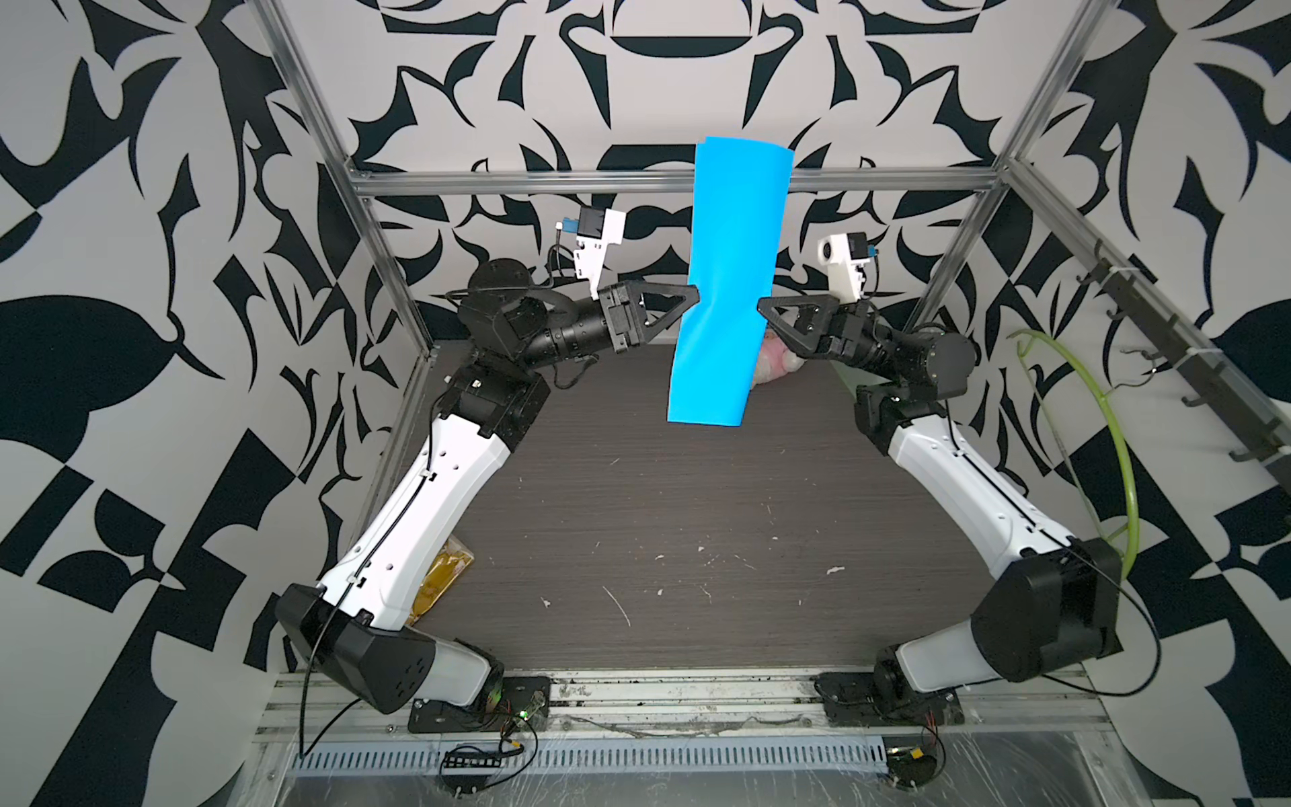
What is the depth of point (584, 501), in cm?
96.9
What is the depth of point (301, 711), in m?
0.371
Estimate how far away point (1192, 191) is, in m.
0.629
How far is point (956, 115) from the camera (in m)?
0.861
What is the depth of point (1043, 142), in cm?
87.0
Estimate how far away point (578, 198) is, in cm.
98.4
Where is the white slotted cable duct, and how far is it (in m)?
(346, 762), 0.708 m
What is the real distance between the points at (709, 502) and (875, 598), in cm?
32.1
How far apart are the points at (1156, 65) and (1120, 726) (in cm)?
91.5
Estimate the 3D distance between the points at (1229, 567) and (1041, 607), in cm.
39.0
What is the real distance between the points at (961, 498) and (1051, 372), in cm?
51.1
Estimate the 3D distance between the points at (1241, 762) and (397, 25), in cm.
144.4
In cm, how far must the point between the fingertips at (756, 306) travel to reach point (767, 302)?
1.2
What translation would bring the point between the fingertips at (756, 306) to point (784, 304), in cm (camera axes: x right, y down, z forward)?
3.0, -0.1, -0.1
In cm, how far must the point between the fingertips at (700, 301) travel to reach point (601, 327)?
11.0
